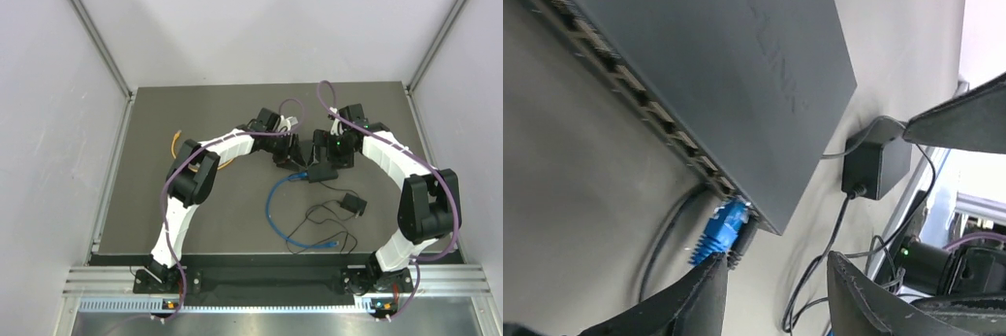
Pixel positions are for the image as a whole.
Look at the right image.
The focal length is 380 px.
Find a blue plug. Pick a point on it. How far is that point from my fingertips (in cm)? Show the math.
Where the fingertips would meet: pixel (776, 261), depth ≈ 14.9 cm
Blue plug: pixel (720, 230), depth ≈ 16.1 cm
Ahead = object depth - fingertip depth = 16.1 - 14.9 = 1.2 cm
Right of the fingertips ≈ -2.3 cm
Down from the fingertips ≈ -1.1 cm
Straight-line distance = √(ahead² + right² + down²) = √(1.2² + (-2.3)² + (-1.1)²) = 2.8 cm
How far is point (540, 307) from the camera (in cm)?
12.5
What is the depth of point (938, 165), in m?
0.57
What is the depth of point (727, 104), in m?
0.13
